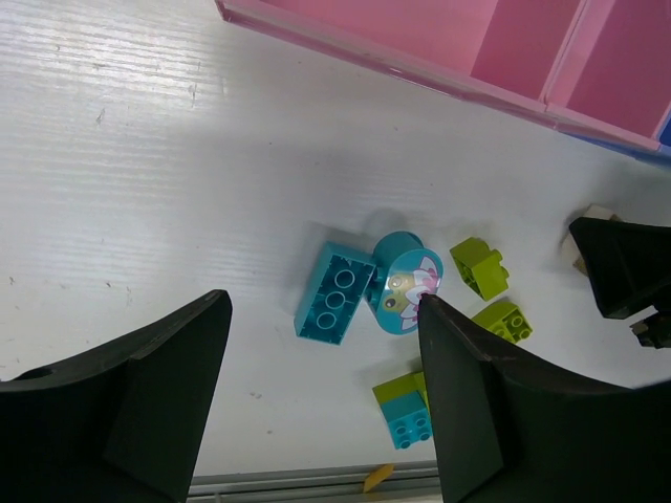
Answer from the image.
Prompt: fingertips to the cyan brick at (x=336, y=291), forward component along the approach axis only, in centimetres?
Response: 6.8 cm

